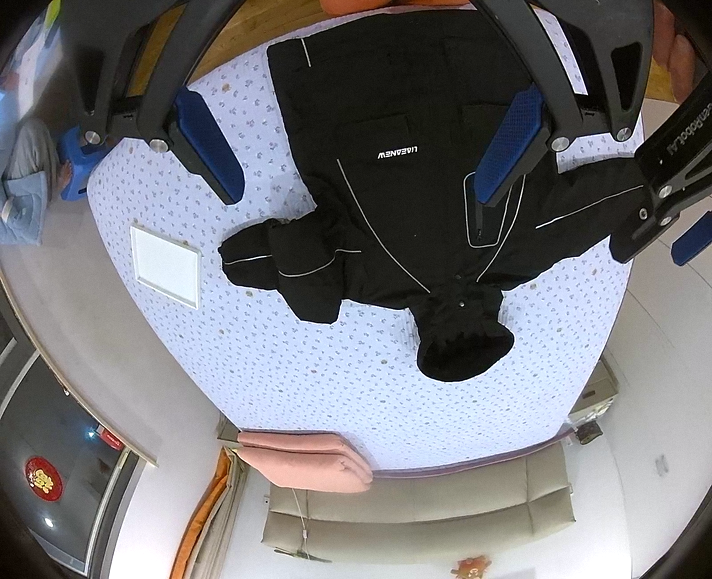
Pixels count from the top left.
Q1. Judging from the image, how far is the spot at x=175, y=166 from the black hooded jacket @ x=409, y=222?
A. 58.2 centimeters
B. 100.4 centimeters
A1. A.

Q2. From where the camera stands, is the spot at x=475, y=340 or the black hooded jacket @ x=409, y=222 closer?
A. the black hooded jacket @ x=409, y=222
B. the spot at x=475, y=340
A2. A.

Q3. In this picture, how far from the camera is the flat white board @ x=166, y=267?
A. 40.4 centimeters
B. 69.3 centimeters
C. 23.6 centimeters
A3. B.

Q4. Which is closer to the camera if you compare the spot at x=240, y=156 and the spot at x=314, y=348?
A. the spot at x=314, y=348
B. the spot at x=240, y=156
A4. B.

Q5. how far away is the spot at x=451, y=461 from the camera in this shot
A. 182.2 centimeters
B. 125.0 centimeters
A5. B.

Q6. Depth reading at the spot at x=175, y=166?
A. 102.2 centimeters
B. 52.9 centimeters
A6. B.

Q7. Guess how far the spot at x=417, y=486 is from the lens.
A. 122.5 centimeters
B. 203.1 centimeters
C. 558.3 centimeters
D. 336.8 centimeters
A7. A.

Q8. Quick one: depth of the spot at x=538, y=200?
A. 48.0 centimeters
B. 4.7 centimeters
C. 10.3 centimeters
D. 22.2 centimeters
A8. A.

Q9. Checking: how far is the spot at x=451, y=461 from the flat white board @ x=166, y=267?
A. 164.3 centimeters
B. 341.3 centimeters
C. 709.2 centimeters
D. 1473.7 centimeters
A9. A.

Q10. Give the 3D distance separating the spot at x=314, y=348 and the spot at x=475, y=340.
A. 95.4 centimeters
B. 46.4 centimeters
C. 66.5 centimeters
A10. B.

